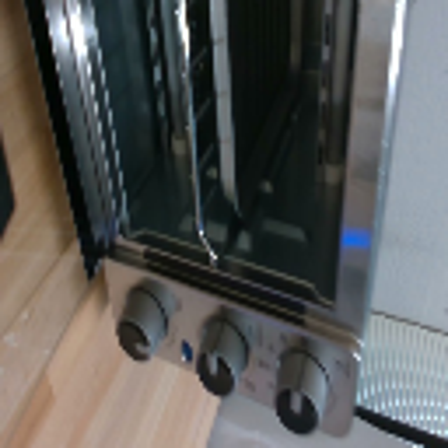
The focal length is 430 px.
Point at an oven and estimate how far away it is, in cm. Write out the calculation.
Position in the image: (225, 162)
Endpoints: (75, 217), (379, 217)
Size in the image = 379 - 75 = 304 px
True size: about 19.9 cm
Distance from the camera = focal length * true size / size in the image = 430 * 19.9 / 304 = 28.1 cm
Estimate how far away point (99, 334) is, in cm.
37.4
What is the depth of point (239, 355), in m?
0.30
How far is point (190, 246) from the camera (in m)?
0.31
